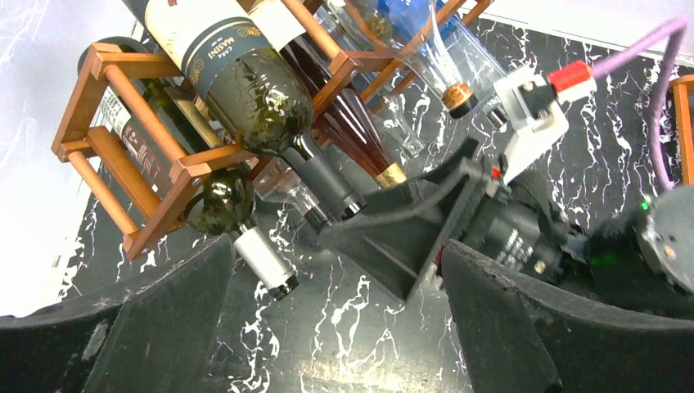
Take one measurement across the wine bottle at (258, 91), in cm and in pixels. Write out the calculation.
True size ≈ 6.9 cm
Edge pixels: (220, 122), (289, 67)
Size in pixels = √((289 - 220)² + (122 - 67)²) = 88 px
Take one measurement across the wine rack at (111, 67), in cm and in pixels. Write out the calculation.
True size ≈ 13.7 cm
Edge pixels: (78, 77), (187, 201)
Size in pixels = √((187 - 78)² + (201 - 77)²) = 165 px
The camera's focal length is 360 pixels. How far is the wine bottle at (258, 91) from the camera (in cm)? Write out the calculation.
Depth = focal length × true size / size in pixels = 360 × 6.9 / 88 = 28.2 cm
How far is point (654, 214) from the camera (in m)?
0.164
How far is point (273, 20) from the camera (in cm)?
34.5
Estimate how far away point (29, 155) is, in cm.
41.1
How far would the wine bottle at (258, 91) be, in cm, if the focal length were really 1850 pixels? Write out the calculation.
Depth = focal length × true size / size in pixels = 1850 × 6.9 / 88 = 145.1 cm
